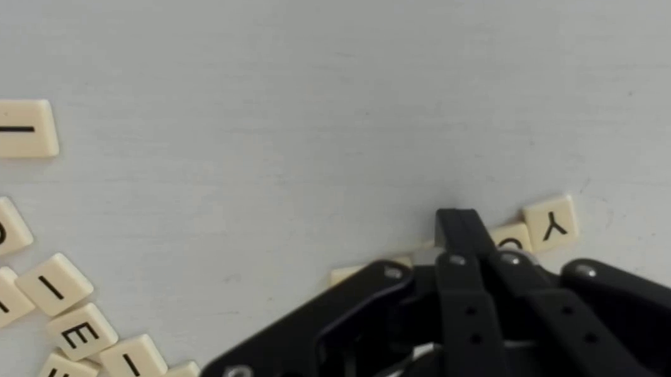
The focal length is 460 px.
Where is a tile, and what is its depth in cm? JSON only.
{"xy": [19, 121], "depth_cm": 14.9}
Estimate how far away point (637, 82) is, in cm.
16.5
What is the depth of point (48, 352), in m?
0.18
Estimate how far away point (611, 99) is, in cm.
16.6
